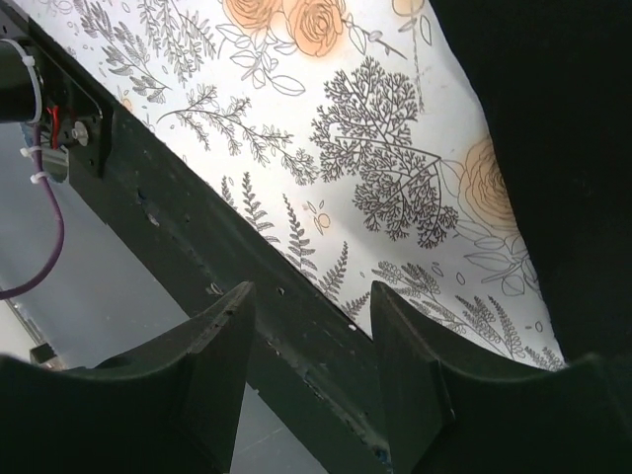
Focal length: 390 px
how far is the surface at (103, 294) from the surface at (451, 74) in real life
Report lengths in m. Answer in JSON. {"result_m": 0.405}
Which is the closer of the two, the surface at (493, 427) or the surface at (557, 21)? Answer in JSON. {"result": "surface at (493, 427)"}
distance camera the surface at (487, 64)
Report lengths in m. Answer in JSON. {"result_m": 0.129}
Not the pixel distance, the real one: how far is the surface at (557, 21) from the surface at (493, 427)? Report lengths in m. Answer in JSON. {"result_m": 0.120}
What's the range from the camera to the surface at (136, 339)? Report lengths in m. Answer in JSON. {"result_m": 0.395}
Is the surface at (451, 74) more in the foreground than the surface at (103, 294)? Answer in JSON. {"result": true}
